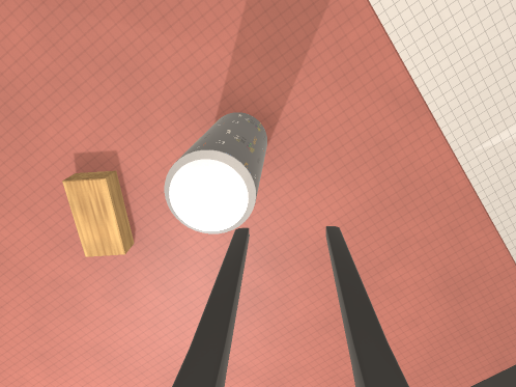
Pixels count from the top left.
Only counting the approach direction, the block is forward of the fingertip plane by 160 millimetres.
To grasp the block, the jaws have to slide left.
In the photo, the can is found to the left of the gripper.
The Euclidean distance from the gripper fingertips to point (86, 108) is 260 millimetres.
